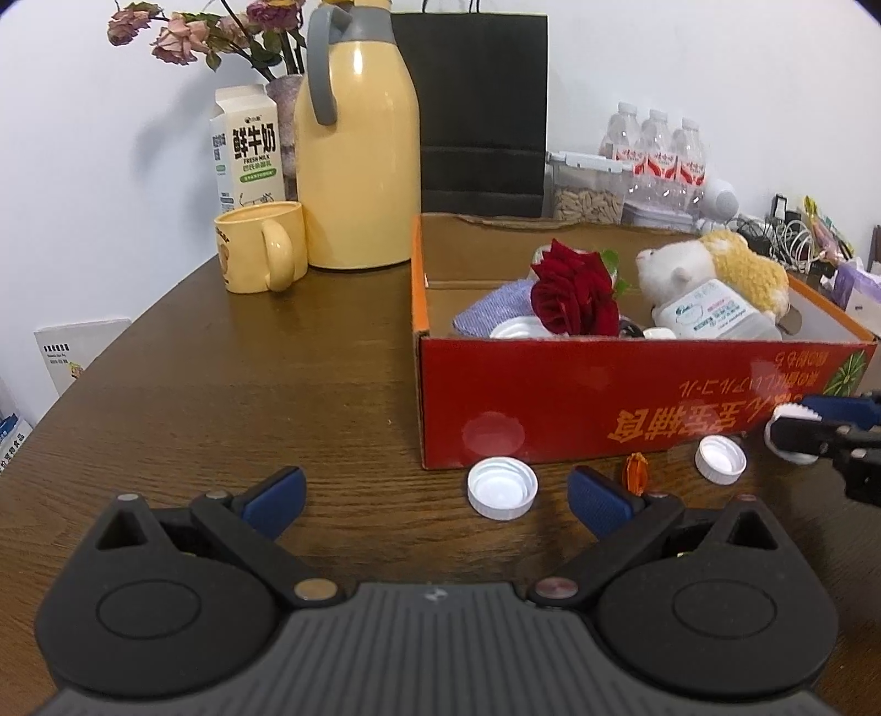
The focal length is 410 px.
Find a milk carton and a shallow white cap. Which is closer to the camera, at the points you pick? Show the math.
Milk carton: pixel (246, 115), depth ≈ 38.5 cm
Shallow white cap: pixel (502, 486), depth ≈ 16.8 cm
Comparison: 16.8 < 38.5
Closer: shallow white cap
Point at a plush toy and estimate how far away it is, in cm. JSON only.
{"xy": [671, 269], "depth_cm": 26.9}
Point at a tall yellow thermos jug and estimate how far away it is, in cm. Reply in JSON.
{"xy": [356, 113], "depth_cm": 33.2}
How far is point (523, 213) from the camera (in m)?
0.520
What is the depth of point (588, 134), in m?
0.557
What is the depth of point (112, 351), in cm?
28.5
